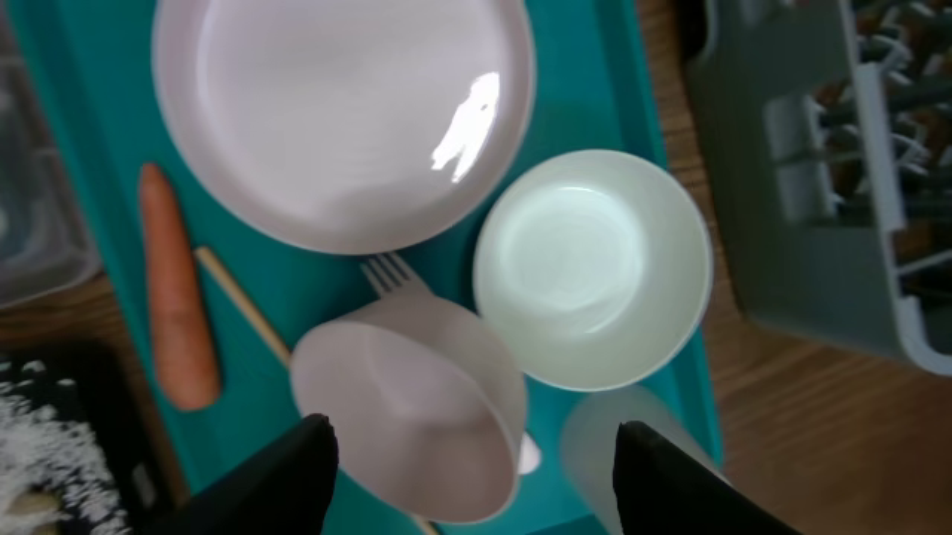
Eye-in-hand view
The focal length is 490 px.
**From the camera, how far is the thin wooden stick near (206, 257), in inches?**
Depth: 10.4 in.

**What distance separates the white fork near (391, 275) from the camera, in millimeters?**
Approximately 272 mm.

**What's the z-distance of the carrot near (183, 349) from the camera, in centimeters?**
The camera is 24.9 cm from the carrot near (183, 349).

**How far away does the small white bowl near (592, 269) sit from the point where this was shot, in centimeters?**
Depth: 28.4 cm.

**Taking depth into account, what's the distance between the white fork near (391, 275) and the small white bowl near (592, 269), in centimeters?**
Looks like 11.6 cm.

